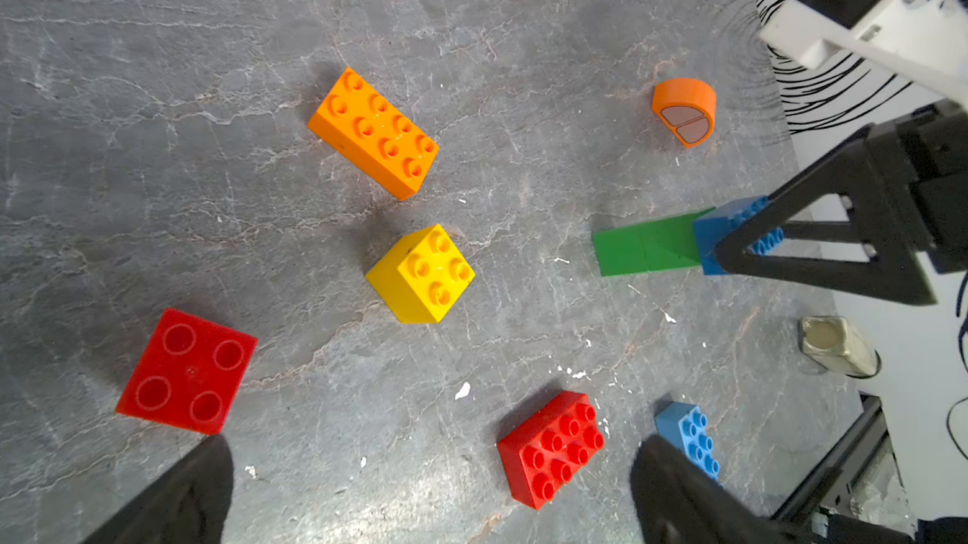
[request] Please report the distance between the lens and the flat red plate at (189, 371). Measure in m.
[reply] Close to 0.135 m.
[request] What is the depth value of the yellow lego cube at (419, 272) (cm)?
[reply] Around 18.9 cm.
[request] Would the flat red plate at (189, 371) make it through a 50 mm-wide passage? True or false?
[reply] True.
